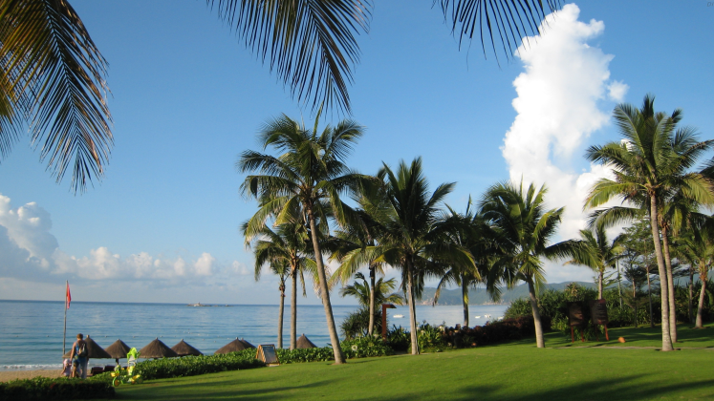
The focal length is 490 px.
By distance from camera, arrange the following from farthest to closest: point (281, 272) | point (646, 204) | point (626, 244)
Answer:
1. point (626, 244)
2. point (281, 272)
3. point (646, 204)

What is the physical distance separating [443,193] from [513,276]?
5073mm

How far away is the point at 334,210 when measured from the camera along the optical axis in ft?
57.8

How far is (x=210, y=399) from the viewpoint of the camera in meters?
10.6

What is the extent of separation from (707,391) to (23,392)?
13704 mm

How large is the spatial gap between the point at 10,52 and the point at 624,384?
11893 millimetres

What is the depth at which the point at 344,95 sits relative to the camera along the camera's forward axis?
2.64 meters

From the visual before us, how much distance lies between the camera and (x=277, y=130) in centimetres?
1789

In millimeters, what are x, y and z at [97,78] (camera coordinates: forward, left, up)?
(3665, 1968, 922)

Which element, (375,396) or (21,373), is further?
(21,373)

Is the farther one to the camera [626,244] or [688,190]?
[626,244]

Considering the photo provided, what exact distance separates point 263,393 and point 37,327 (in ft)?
268

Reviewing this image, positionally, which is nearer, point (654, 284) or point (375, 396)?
point (375, 396)

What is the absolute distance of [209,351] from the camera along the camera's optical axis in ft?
173

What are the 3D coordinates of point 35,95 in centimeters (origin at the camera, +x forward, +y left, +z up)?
(359, 238, 78)

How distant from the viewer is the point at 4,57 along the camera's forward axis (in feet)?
11.9

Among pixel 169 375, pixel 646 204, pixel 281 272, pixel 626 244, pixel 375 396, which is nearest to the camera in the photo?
pixel 375 396

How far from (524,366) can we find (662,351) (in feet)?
21.9

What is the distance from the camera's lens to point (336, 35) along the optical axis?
257 centimetres

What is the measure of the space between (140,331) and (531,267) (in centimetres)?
7205

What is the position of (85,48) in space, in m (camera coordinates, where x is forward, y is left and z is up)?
(3.58, 2.01, 1.13)

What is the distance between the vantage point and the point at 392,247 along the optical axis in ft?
65.4

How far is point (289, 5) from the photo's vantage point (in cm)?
259
